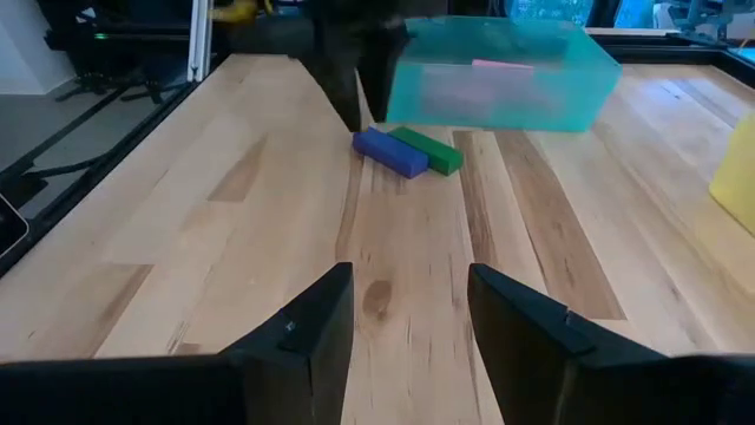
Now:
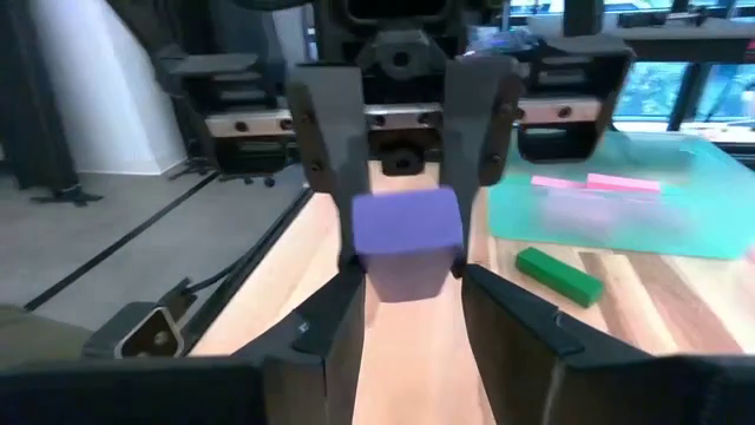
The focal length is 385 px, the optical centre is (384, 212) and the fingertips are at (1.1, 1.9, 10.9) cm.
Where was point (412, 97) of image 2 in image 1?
out of view
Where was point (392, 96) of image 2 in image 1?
out of view
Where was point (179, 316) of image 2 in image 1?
[23, 199]
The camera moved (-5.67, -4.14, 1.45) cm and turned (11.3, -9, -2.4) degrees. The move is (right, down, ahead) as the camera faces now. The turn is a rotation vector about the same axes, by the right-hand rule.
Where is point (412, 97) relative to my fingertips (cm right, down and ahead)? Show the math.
In image 1: out of view, so can't triangulate
Estimated depth ~ 16.2 cm
Right of the camera = (x - centre x) * depth / focal length = (412 - 384) * 16.2 / 385 = 1.2 cm
Down from the camera = (y - centre y) * depth / focal length = (97 - 212) * 16.2 / 385 = -4.8 cm
Offset = (right, down, depth) - fingertips = (1.2, -4.8, 16.2) - (1.1, 1.9, 10.9) = (0.1, -6.7, 5.3) cm
Would closing now pinch that exact spot? no
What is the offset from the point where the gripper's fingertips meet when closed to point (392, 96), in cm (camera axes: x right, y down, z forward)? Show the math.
In image 1: out of view, so can't triangulate
Estimated depth ~ 16.2 cm
Right of the camera = (x - centre x) * depth / focal length = (392 - 384) * 16.2 / 385 = 0.3 cm
Down from the camera = (y - centre y) * depth / focal length = (96 - 212) * 16.2 / 385 = -4.9 cm
Offset = (right, down, depth) - fingertips = (0.3, -4.9, 16.2) - (1.1, 1.9, 10.9) = (-0.8, -6.8, 5.3) cm
Would closing now pinch that exact spot? no
